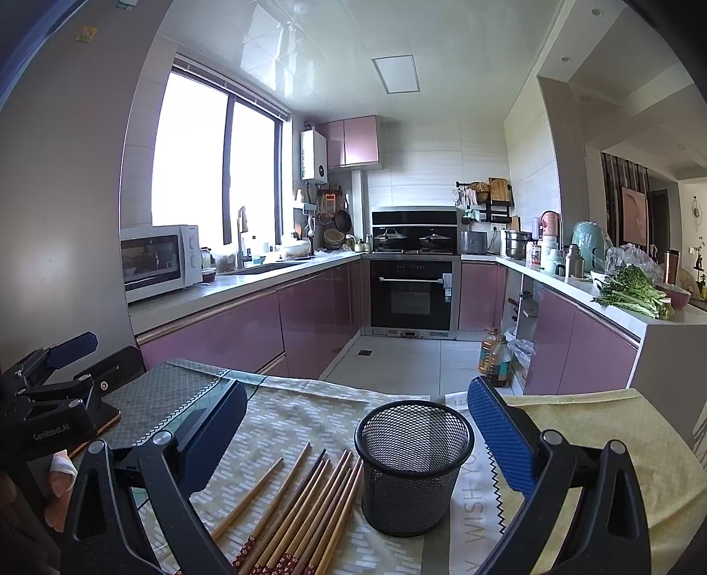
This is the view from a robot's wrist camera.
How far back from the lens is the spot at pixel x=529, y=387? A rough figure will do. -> about 124 centimeters
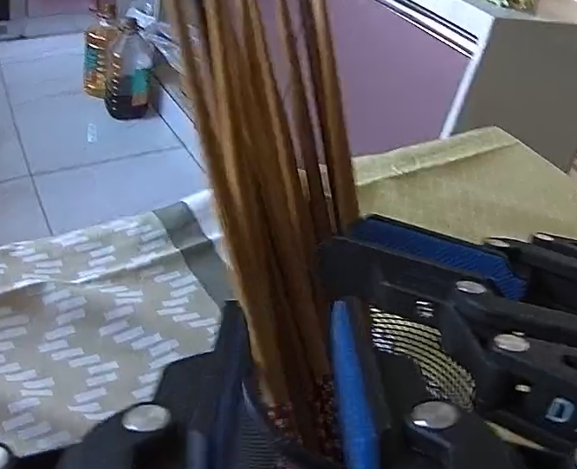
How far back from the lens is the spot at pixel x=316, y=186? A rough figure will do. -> about 19 centimeters
